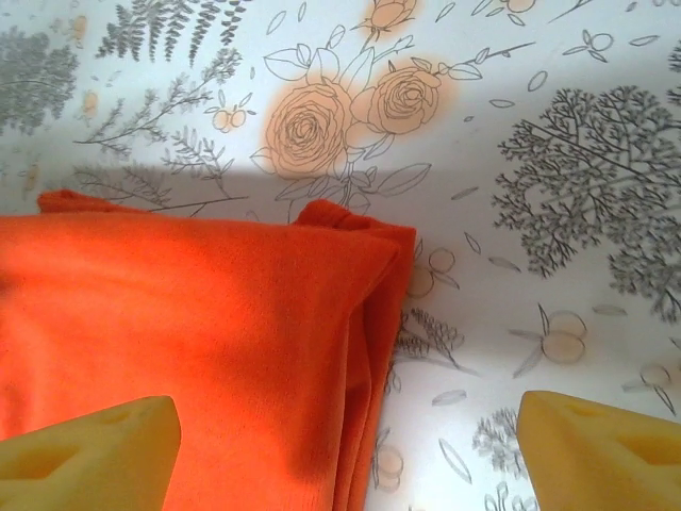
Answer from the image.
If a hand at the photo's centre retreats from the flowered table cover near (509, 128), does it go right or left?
left
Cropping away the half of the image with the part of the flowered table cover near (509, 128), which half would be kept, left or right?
left
